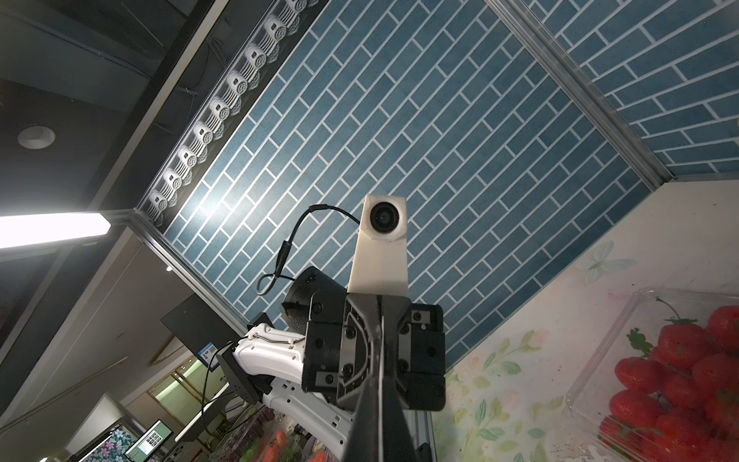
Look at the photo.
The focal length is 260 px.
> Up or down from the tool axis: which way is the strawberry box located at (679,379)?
Down
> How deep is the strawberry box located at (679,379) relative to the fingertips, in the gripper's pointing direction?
0.126 m
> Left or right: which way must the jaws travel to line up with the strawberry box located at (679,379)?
Right
